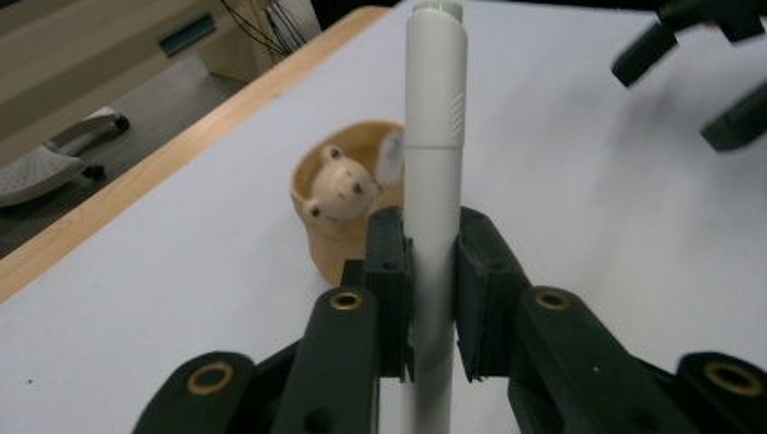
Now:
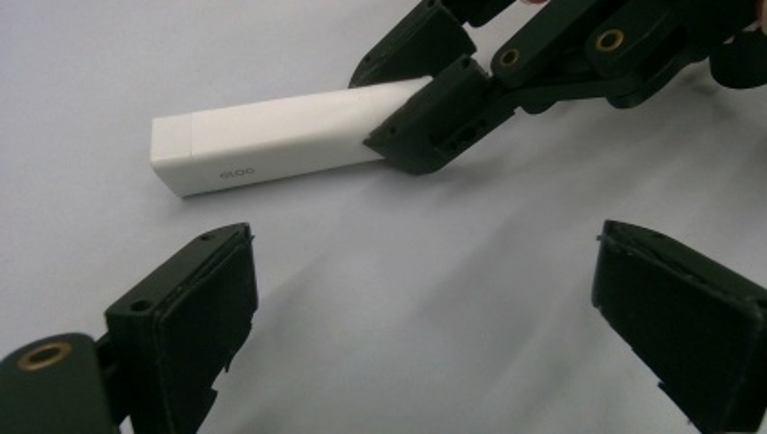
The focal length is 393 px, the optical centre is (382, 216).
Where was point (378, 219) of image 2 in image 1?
out of view
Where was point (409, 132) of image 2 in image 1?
moved
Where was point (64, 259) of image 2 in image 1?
out of view
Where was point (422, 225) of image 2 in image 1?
out of view
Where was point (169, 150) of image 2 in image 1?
out of view
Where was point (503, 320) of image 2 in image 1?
out of view
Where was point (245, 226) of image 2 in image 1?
on the gripper
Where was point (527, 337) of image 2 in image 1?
out of view
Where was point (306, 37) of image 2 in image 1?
out of view
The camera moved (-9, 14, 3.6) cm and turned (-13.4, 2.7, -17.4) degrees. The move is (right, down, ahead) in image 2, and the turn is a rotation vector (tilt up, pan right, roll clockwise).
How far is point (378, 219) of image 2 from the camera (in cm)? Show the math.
In image 1: out of view, so can't triangulate
Depth: about 12.6 cm
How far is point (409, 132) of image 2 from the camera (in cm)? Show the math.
In image 1: it moved, so can't triangulate
Depth: about 11.2 cm
